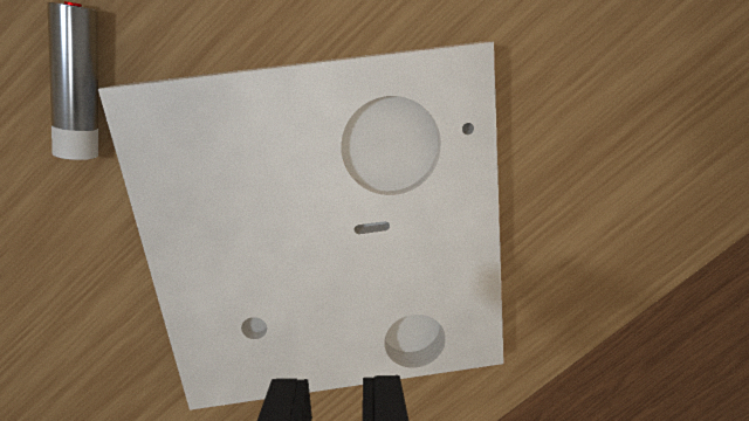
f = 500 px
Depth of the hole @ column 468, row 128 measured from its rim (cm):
1 centimetre
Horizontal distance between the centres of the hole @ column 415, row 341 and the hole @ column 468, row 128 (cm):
11 centimetres
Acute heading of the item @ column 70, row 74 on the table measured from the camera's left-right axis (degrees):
81°
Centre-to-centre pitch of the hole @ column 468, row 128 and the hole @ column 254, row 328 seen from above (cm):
14 centimetres
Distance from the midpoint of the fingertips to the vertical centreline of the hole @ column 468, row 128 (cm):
7 centimetres
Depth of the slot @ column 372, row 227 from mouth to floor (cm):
1 centimetre
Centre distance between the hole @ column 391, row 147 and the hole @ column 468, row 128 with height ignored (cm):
4 centimetres
